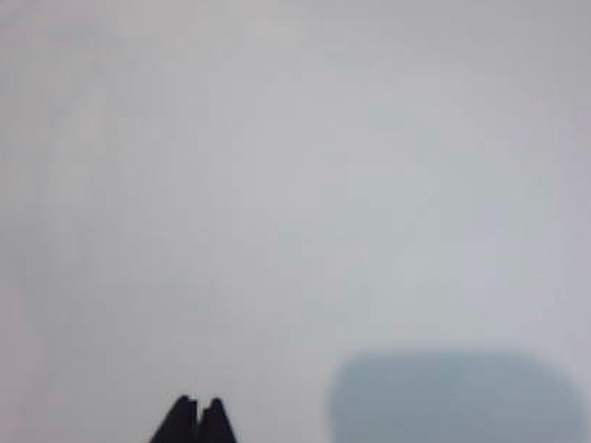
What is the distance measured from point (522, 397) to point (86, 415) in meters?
0.169

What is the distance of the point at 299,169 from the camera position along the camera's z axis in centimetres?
30.5

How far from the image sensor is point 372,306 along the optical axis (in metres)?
0.268

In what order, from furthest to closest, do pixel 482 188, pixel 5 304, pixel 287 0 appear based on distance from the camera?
1. pixel 287 0
2. pixel 5 304
3. pixel 482 188

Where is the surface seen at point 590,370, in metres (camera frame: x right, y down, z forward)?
(0.104, 0.052, 0.242)

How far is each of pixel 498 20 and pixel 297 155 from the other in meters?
0.120

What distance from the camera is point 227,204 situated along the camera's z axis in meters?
0.305

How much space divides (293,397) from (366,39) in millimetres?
183

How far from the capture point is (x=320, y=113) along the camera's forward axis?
31.8 centimetres

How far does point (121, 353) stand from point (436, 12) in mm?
226

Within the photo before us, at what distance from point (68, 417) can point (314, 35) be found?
220 mm

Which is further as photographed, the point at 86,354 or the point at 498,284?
the point at 86,354

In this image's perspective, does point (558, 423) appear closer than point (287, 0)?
Yes

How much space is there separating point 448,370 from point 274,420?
68 mm

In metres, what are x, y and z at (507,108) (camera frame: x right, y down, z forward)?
(0.095, -0.051, 0.297)

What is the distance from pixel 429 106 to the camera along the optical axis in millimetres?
307

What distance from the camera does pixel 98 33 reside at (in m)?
0.381

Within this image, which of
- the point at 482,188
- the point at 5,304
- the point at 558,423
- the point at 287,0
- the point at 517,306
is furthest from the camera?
the point at 287,0

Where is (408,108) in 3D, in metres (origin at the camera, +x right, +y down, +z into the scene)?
(0.053, -0.054, 0.309)

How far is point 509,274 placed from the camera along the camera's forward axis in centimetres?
26.3

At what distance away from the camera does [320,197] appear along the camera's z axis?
297mm

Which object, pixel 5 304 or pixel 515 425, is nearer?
pixel 515 425

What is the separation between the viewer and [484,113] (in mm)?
299
